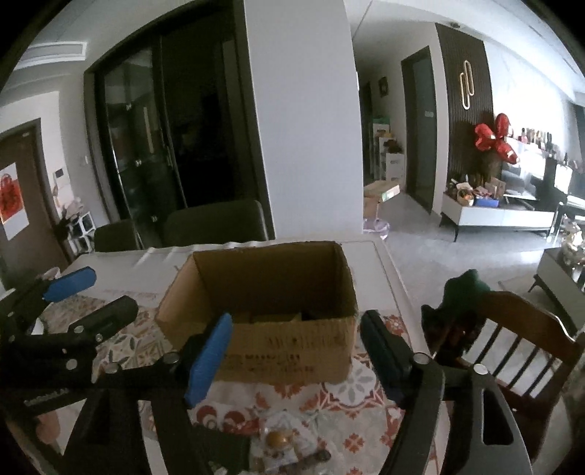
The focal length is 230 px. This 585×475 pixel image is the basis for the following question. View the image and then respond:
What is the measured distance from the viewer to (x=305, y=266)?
0.34 metres

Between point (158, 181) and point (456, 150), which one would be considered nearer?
point (158, 181)

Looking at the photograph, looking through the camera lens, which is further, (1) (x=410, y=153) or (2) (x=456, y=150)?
(1) (x=410, y=153)

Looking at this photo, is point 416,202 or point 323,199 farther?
point 416,202

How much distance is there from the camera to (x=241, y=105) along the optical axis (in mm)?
1188

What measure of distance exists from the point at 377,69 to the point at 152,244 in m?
4.43

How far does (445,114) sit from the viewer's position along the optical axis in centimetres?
160.9

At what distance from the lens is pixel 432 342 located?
346 millimetres

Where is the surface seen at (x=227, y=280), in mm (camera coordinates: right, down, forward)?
(-114, 47, 360)

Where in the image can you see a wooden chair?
(529, 320)

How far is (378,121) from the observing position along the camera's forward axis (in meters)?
3.27

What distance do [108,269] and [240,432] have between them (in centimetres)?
79.0

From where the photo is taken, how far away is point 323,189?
1.36 meters

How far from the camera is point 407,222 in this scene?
7.591 feet

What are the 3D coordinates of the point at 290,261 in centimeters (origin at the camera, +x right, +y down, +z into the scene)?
(-0.8, 1.5, 33.9)

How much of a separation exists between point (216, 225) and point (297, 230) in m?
0.85

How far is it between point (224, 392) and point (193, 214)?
0.60 meters

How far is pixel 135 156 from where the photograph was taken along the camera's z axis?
1.37 meters
